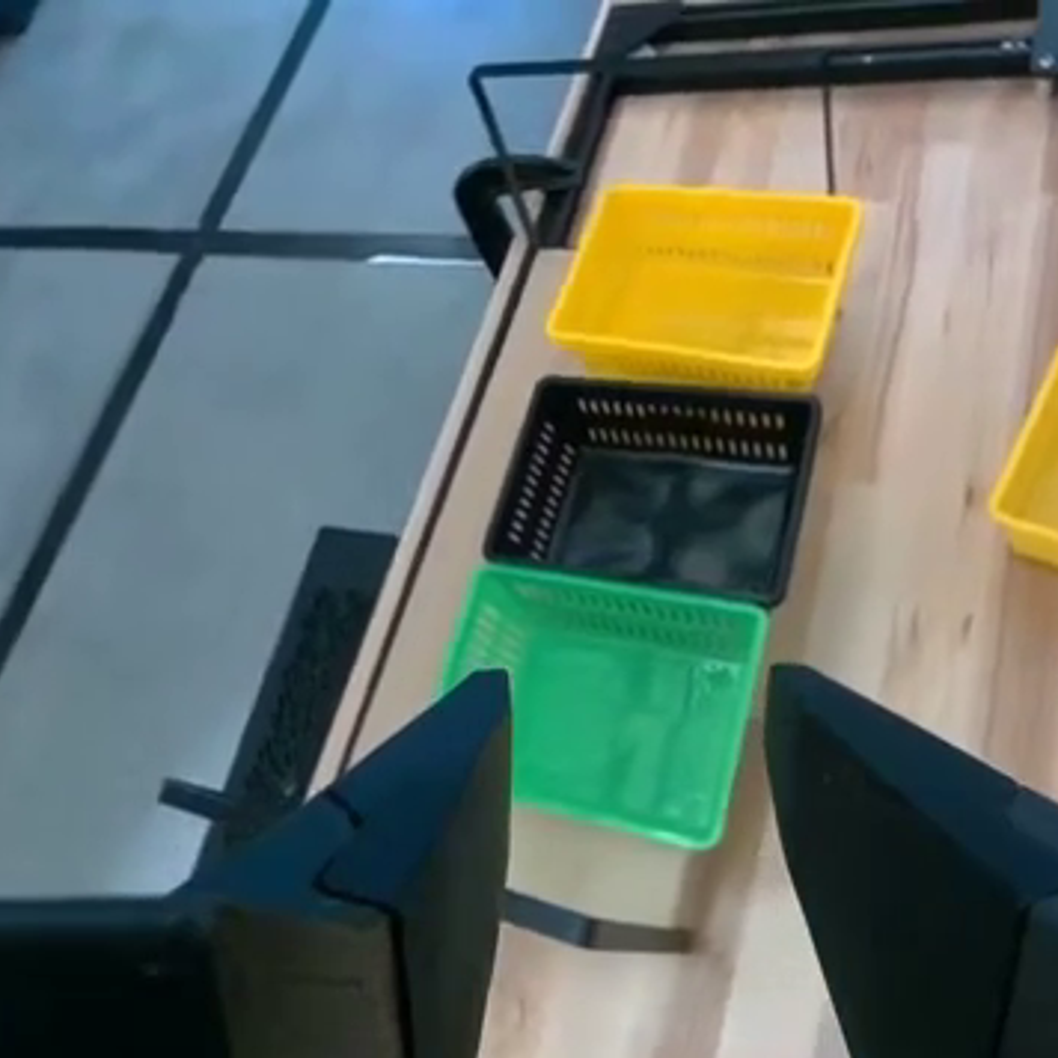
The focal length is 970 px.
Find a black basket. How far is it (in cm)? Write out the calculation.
Location: (652, 494)
Opposite edges: (515, 456), (802, 503)
Span in pixels = sqrt((802 - 515)^2 + (503 - 456)^2) = 291 px
Real span: about 15.8 cm
Depth = focal length * real span / span in pixels = 970 * 15.8 / 291 = 52.7 cm
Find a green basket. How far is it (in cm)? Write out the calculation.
Location: (634, 658)
Opposite edges: (568, 816), (623, 582)
Span in pixels = sqrt((623 - 568)^2 + (816 - 582)^2) = 240 px
Real span: about 12.5 cm
Depth = focal length * real span / span in pixels = 970 * 12.5 / 240 = 50.5 cm
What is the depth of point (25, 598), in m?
1.90
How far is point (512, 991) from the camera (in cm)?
50.6
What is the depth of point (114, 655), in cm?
175.9
